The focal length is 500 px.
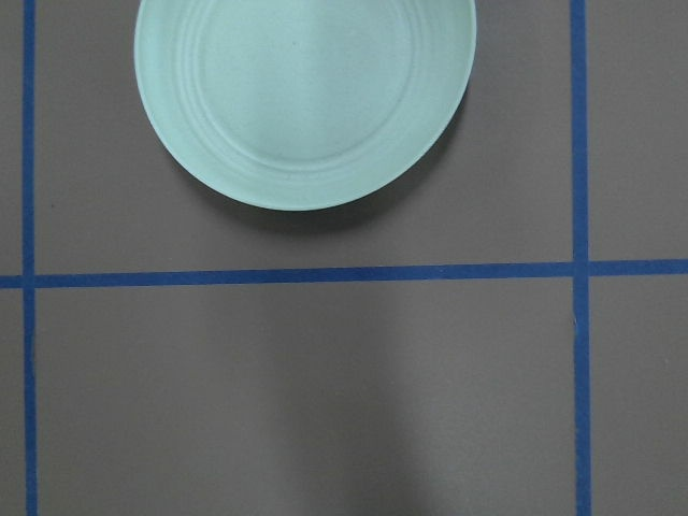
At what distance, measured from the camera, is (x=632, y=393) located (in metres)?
0.33

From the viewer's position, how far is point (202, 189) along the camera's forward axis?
0.36 metres

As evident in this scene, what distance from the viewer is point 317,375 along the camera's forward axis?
0.35 m

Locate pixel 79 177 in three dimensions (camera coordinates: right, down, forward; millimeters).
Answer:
(-198, -58, 369)

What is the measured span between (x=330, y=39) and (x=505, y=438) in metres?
0.30

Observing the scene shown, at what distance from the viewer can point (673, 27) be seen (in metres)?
0.33

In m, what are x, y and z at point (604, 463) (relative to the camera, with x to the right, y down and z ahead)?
(0.177, 0.141, 0.336)

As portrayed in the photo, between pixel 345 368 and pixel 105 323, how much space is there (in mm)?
182

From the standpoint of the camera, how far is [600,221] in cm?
33.4

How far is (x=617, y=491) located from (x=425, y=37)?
333 millimetres

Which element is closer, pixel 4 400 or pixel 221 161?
pixel 221 161

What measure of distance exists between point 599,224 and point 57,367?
404 mm

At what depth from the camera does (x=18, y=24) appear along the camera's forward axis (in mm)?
372

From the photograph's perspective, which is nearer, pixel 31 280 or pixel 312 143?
pixel 312 143

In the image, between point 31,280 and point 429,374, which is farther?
point 31,280

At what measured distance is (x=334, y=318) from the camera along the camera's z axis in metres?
0.35

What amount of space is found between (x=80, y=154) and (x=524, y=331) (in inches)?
13.62

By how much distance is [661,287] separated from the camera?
331mm

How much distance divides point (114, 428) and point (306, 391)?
5.86 inches

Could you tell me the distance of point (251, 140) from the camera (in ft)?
1.14

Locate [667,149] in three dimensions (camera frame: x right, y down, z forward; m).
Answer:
(0.215, -0.071, 0.329)
